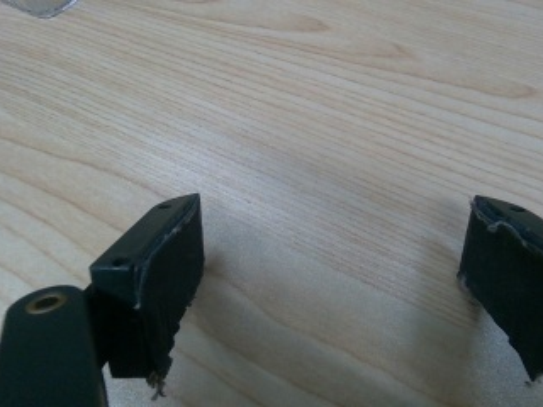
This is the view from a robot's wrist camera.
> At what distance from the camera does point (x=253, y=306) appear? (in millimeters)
100 millimeters
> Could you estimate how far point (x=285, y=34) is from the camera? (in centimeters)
15.0 centimeters
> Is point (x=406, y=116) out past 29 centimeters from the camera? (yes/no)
No
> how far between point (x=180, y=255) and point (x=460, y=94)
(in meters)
0.114 meters
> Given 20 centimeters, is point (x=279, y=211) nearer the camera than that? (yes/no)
Yes
